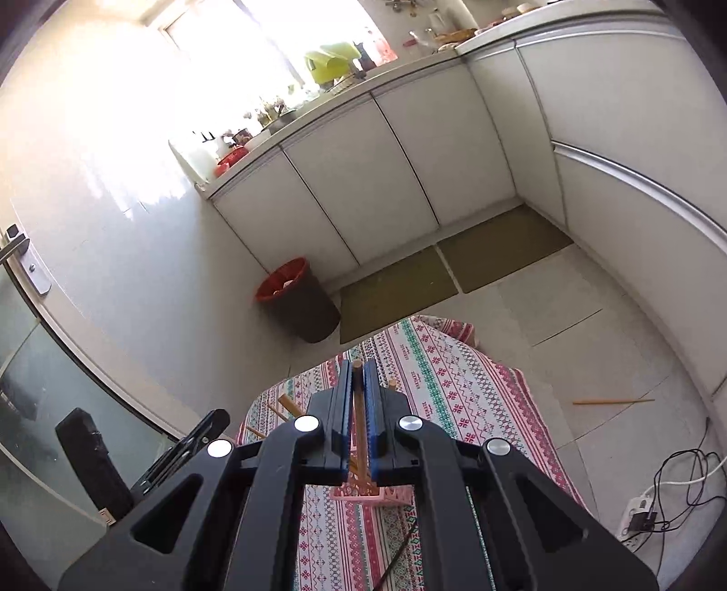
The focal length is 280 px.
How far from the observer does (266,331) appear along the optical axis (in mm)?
1129

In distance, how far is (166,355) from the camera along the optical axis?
0.63 metres

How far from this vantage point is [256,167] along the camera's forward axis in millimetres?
999

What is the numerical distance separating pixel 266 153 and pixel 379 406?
1141mm

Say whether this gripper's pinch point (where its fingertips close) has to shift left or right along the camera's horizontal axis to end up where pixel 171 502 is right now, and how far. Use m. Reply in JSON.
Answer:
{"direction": "left", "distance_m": 0.047}

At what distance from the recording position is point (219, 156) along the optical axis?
1.26 metres

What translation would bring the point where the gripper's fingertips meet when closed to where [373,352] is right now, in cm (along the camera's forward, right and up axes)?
(46.1, 3.1, -7.4)

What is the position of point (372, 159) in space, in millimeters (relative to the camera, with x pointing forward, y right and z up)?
(1001, 53, 553)

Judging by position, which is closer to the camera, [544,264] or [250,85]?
[544,264]

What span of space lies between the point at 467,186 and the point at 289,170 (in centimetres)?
74.4

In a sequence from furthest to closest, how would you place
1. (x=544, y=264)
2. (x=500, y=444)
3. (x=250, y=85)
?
(x=250, y=85), (x=544, y=264), (x=500, y=444)

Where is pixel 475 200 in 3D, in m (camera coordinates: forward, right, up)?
(1.106, 0.512, 0.442)

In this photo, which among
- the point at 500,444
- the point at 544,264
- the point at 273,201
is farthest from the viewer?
the point at 273,201

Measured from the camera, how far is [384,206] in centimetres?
112.9

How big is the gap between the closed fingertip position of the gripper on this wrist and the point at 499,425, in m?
0.34

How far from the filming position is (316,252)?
4.119 ft

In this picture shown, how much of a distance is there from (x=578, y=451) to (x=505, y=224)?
96.9cm

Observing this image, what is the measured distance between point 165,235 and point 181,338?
36.4 cm

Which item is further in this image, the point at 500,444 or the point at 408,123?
the point at 408,123

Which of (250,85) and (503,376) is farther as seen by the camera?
(250,85)

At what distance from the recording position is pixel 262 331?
1.11 metres

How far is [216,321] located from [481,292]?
932 mm

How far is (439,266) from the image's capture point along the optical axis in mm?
1146

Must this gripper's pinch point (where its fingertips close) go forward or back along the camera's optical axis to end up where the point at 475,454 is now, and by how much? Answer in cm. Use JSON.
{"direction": "back", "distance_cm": 6.2}

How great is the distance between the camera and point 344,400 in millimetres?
89

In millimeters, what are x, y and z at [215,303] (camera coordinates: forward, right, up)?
(911, -511, -12)

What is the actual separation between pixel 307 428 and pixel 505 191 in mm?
1311
